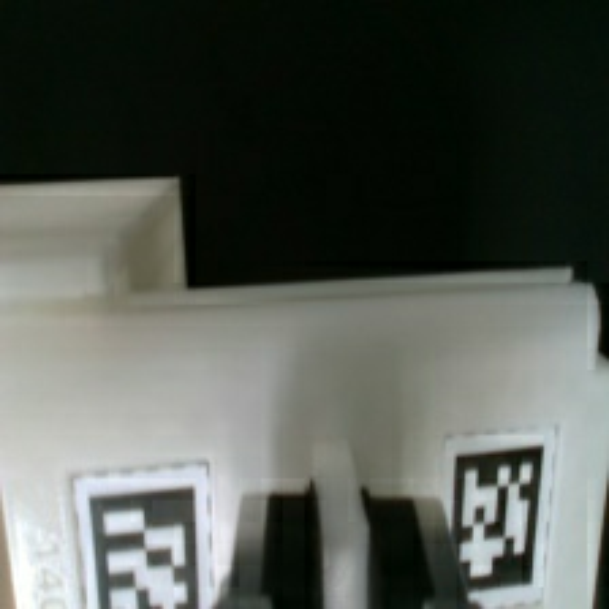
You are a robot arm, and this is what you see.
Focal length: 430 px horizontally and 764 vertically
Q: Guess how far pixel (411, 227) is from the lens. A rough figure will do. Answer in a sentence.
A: Seen from the camera, pixel (411, 227) lies at a depth of 0.14 meters.
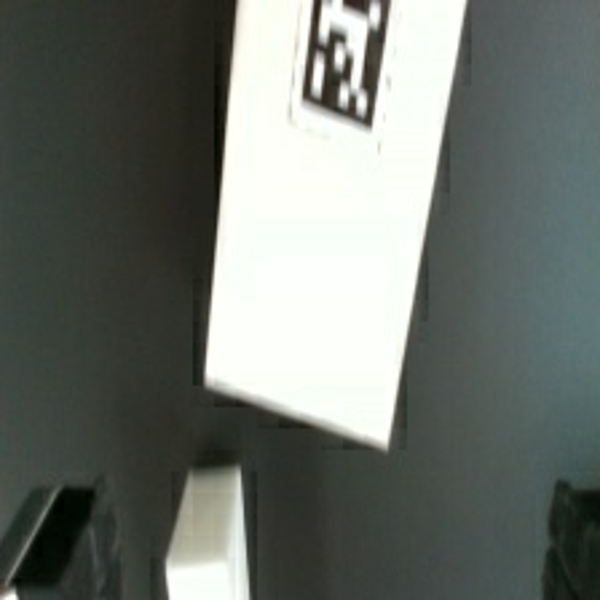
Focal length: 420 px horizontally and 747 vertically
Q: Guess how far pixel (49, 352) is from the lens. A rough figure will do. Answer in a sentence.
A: Seen from the camera, pixel (49, 352) lies at a depth of 0.16 meters.
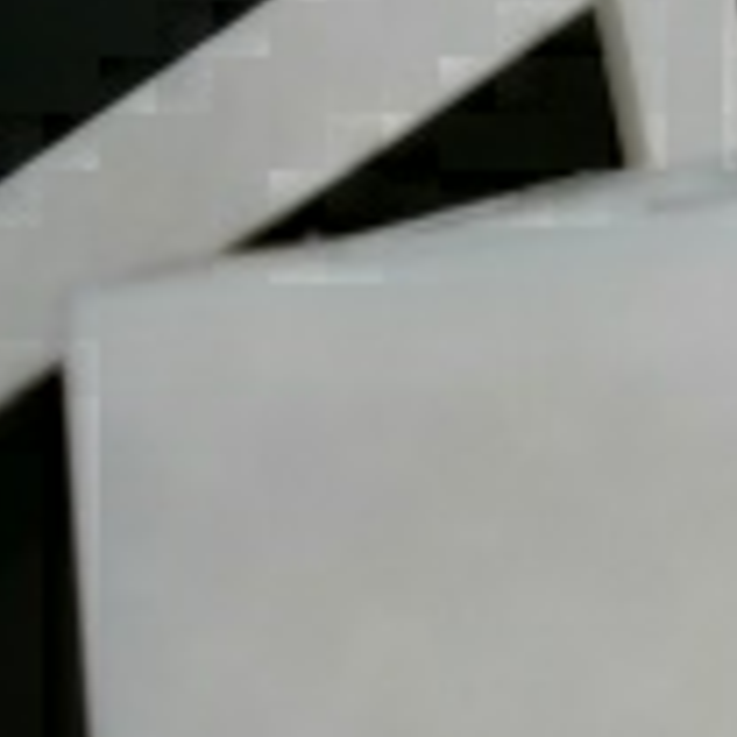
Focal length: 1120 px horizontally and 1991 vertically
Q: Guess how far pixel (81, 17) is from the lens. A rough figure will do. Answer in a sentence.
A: Seen from the camera, pixel (81, 17) lies at a depth of 0.24 meters.
